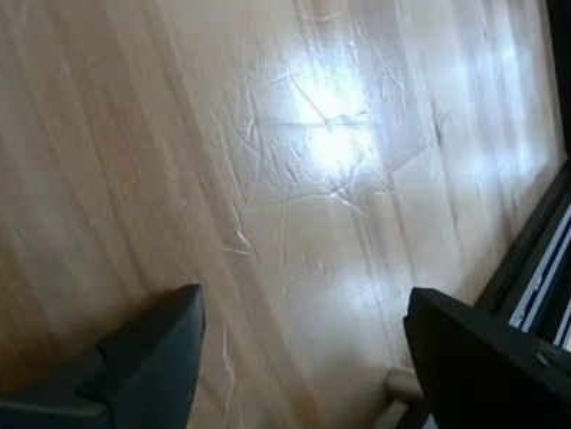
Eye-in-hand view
> How far from the camera would you say pixel (43, 321) is? Round it.
8 cm
> How far into the scene is pixel (545, 206), counting from the camera? Round it.
32 cm
> How far is pixel (17, 259) from pixel (430, 370)? Round it.
8 cm
> How far does the camera sit from pixel (17, 259)? Round it.
8 cm
> Looking at this photo, what's the depth of pixel (430, 370)? Round it.
9 cm
> What's the z-distance of pixel (456, 36) from the camera? Round it.
22 cm
> What's the 3D distance pixel (404, 17) to pixel (115, 32)? Round it.
13 cm
